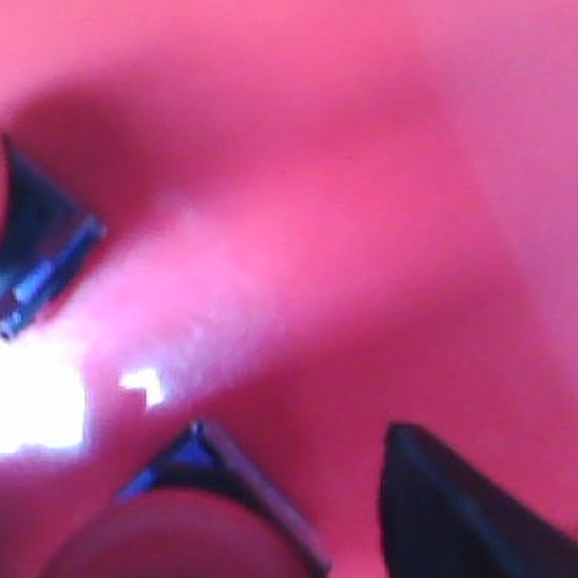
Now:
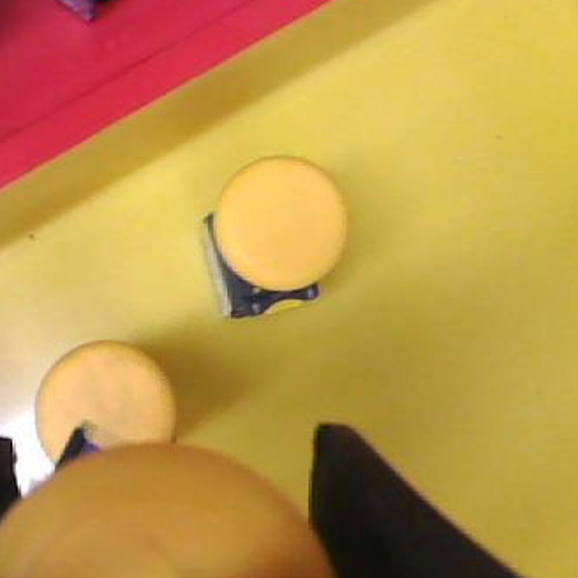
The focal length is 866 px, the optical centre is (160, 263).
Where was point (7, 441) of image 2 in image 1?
moved
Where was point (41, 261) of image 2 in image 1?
out of view
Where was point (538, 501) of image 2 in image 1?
out of view
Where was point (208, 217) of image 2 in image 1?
out of view
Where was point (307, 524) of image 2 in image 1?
on the gripper
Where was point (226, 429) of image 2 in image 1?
out of view
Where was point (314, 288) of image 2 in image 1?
out of view
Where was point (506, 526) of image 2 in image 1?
out of view
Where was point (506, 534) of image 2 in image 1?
out of view
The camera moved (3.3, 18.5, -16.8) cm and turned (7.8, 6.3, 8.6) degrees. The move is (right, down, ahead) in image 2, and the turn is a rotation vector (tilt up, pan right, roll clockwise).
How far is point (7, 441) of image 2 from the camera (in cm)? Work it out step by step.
Same point in image 1: it moved, so can't triangulate
Estimated depth ≈ 11.2 cm
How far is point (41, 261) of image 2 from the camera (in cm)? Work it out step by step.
Same point in image 1: out of view, so can't triangulate
Estimated depth ≈ 31.2 cm
